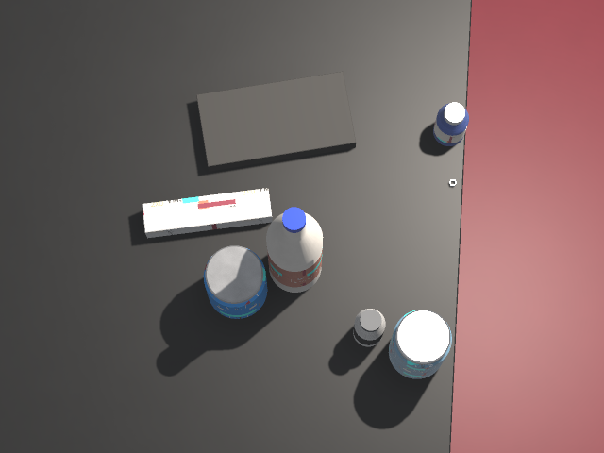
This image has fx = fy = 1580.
[request] How wide is the box at <207, 212> from the gripper's point of view, in metres?
[reply] 0.05
[request] How broad is the jar at <419, 343>, in metres?
[reply] 0.08
[request] What is the maximum extent of the box at <207, 212>, in metres?
[reply] 0.18
[request] Can you estimate how far the bottle at <294, 250> is from the box at <207, 212>, in metres?
[reply] 0.24
